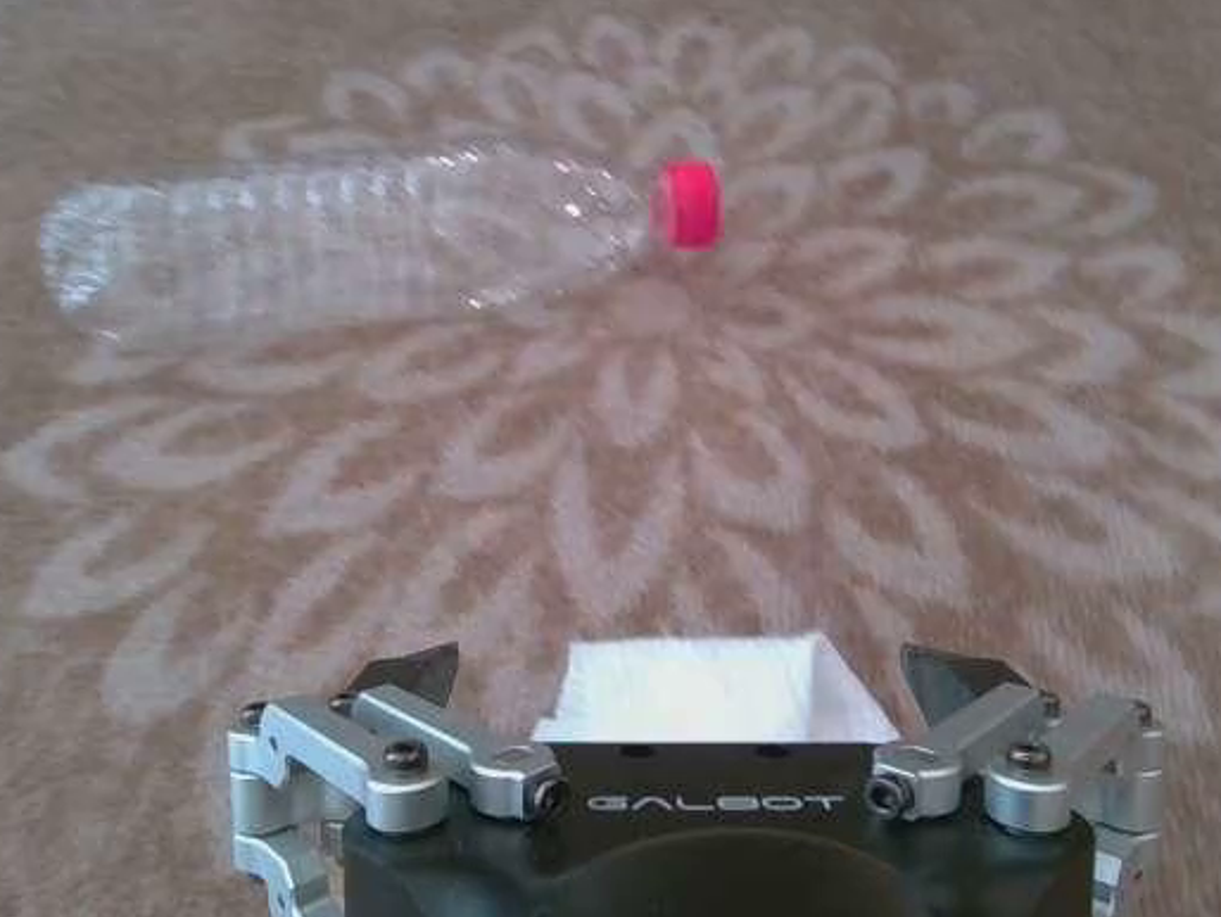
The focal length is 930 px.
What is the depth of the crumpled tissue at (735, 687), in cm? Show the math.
Real size: about 8.4 cm
Edges: (561, 687), (865, 687)
Size in the image = 865 - 561 = 304 px
Distance from the camera = focal length * real size / size in the image = 930 * 8.4 / 304 = 25.7 cm
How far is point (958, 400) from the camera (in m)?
0.324
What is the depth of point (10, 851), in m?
0.234
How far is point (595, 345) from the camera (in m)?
0.340
